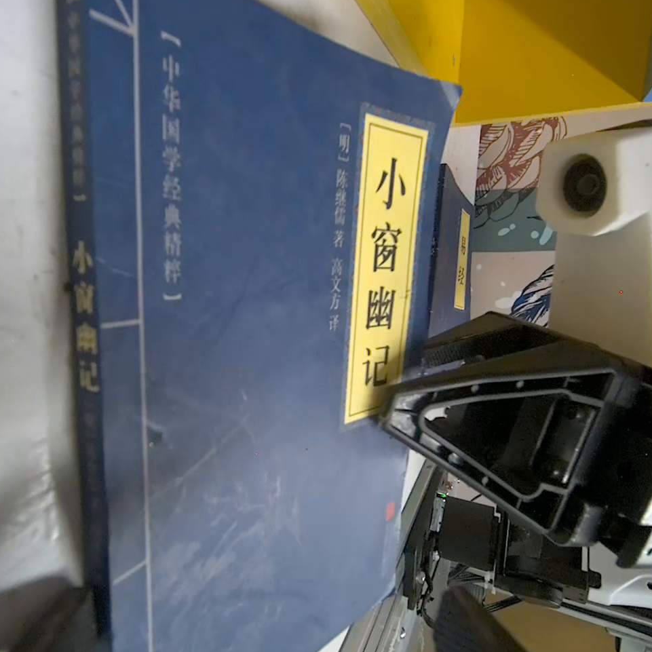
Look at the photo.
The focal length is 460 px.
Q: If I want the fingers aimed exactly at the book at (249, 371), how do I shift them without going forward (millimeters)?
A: left by 2 millimeters; up by 30 millimeters
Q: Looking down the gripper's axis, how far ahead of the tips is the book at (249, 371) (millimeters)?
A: 41 millimeters
